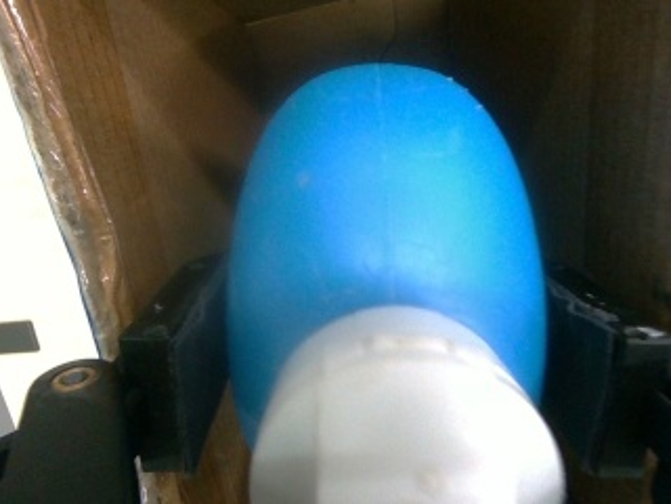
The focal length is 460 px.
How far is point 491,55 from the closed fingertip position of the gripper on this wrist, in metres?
0.082

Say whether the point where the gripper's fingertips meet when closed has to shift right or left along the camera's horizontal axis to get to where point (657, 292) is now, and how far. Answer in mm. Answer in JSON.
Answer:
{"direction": "right", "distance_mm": 40}

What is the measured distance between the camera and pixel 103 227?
0.076 m

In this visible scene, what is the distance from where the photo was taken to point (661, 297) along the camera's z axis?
0.222 ft

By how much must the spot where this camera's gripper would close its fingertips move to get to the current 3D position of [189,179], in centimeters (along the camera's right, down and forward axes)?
(-4.5, -2.5, 0.2)

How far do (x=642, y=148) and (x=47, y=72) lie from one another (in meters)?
0.094

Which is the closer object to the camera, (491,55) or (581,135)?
(581,135)

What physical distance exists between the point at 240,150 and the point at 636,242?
124 mm

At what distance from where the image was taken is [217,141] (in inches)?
5.46

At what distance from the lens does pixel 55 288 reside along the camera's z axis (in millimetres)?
269

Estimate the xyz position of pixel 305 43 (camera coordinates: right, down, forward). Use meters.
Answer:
(-0.014, -0.095, 0.205)

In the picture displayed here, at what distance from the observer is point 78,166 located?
70 mm

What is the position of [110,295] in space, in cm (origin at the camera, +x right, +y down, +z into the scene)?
(-3.9, 0.7, 7.7)

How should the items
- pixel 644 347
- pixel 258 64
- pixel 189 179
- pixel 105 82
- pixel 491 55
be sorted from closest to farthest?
pixel 644 347 < pixel 105 82 < pixel 189 179 < pixel 491 55 < pixel 258 64

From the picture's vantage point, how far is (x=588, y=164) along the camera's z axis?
0.092 meters

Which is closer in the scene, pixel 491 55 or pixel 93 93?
pixel 93 93

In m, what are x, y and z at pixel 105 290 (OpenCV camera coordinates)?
(-0.039, 0.007, 0.076)

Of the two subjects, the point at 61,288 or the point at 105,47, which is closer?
the point at 105,47

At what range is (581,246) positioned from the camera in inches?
3.49

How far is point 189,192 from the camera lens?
0.114 meters

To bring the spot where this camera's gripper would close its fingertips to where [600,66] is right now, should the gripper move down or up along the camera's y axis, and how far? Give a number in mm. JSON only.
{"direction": "up", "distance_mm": 41}

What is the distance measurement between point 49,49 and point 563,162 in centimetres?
10.1

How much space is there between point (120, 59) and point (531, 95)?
0.316ft

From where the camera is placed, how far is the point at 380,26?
7.93 inches

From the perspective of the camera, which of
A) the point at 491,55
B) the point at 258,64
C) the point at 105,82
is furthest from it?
the point at 258,64

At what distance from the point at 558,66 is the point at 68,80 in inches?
3.85

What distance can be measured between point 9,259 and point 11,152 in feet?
0.212
